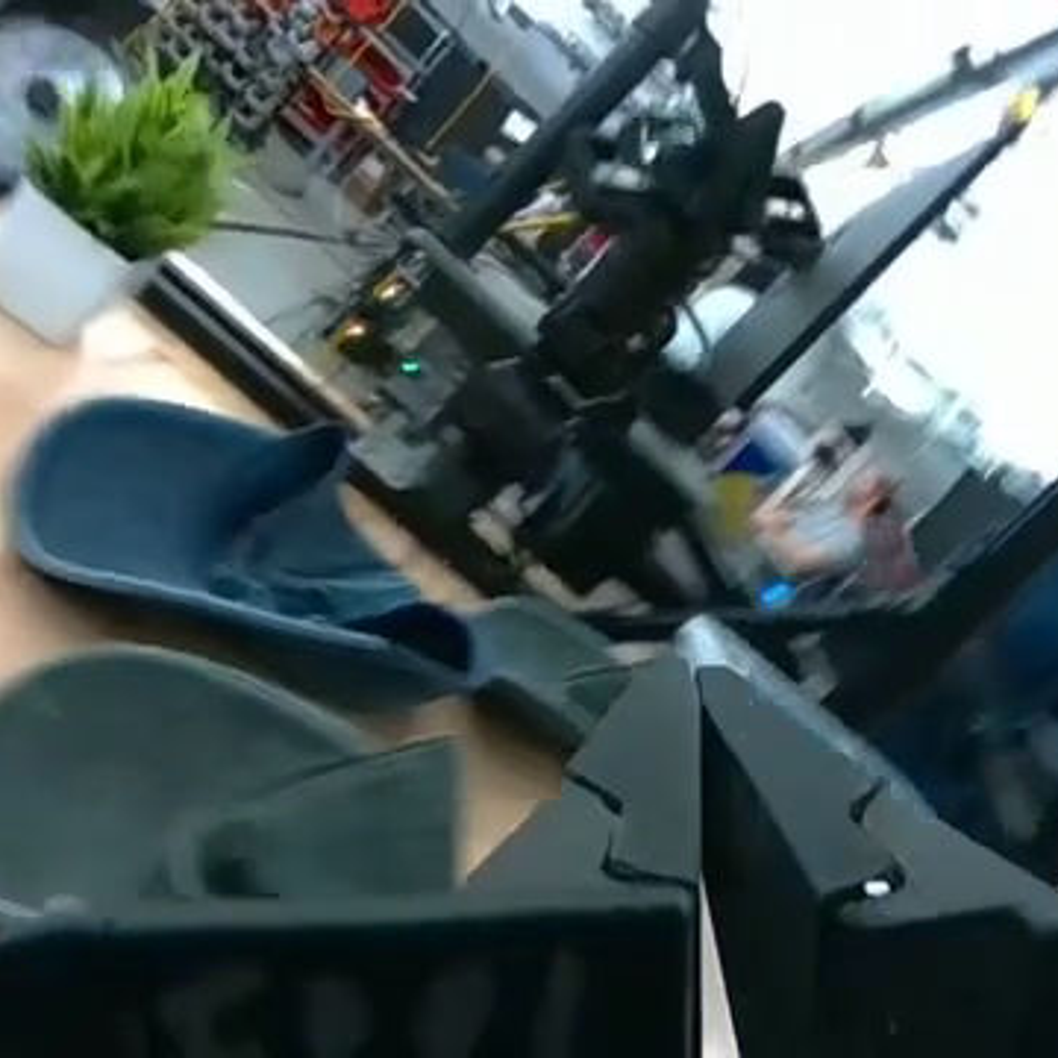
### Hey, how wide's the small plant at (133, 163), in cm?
around 10.1 cm

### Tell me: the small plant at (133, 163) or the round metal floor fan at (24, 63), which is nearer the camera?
the small plant

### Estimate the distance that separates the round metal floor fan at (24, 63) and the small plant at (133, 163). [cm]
around 298.4 cm

